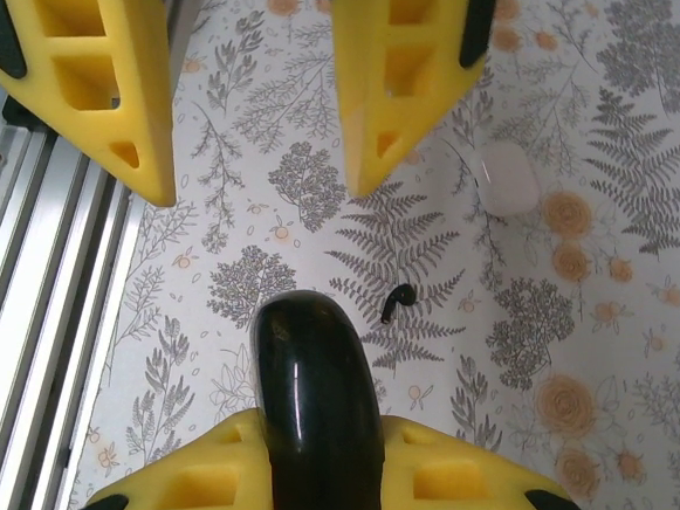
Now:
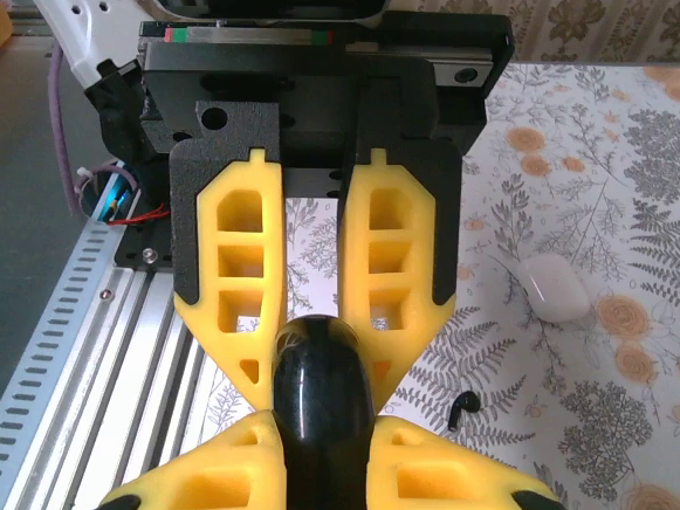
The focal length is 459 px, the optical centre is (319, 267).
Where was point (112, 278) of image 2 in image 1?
[3, 139]
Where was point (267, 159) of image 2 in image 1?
out of view
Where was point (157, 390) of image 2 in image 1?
[65, 274]
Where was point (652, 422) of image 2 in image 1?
[575, 319]
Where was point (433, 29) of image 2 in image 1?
moved
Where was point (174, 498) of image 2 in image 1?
on the gripper
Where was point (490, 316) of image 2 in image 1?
[437, 206]
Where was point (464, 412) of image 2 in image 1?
[398, 305]
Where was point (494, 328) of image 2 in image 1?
[439, 219]
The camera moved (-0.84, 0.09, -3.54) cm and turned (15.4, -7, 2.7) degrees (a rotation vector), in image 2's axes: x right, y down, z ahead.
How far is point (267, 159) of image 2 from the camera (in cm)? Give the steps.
Same point in image 1: out of view, so can't triangulate
Estimated depth ≈ 10.7 cm
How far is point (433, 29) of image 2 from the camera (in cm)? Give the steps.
Same point in image 1: it moved, so can't triangulate
Estimated depth ≈ 11.4 cm
